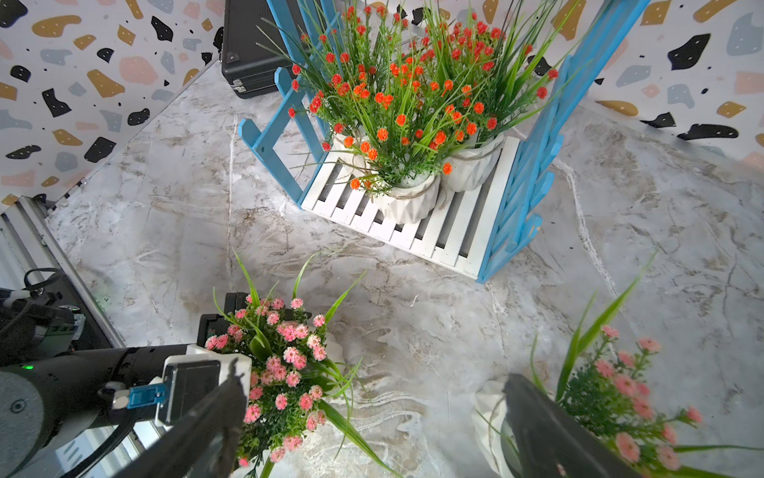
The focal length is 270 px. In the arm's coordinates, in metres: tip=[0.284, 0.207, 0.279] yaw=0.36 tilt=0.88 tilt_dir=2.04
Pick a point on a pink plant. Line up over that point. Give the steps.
Pink plant: pixel (624, 442)
Spot straight below the gripper: (405, 370)
Gap right in the image: about 0.120 m
Gap up in the image: about -0.026 m
Image right, in the arm's axes = (cos(yaw), sin(yaw)) = (cos(0.36), sin(0.36)) = (0.936, 0.352)
Image up, in the arm's axes = (-sin(yaw), cos(yaw)) = (-0.352, 0.936)
Move = gap right * image right + gap up * image up = 0.120 * (0.936, 0.352) + (-0.026) * (-0.352, 0.936) = (0.121, 0.018) m
New position = tip + move = (0.284, 0.207) + (0.121, 0.018) = (0.405, 0.225) m
Length of the move = sqrt(0.121^2 + 0.018^2) = 0.122 m
Lined up before the move (within 0.02 m)? 0.122 >= 0.02, so no
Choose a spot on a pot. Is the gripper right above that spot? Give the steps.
Pot: pixel (473, 163)
Spot straight below the gripper: (405, 370)
Gap right in the image: about 0.094 m
Gap up in the image: about 0.217 m
Image right, in the arm's axes = (cos(yaw), sin(yaw)) = (cos(0.36), sin(0.36)) = (0.936, 0.352)
Image up, in the arm's axes = (-sin(yaw), cos(yaw)) = (-0.352, 0.936)
Move = gap right * image right + gap up * image up = 0.094 * (0.936, 0.352) + 0.217 * (-0.352, 0.936) = (0.012, 0.236) m
New position = tip + move = (0.284, 0.207) + (0.012, 0.236) = (0.296, 0.443) m
Length of the move = sqrt(0.012^2 + 0.236^2) = 0.236 m
Lined up (within 0.02 m)? 0.236 >= 0.02, so no
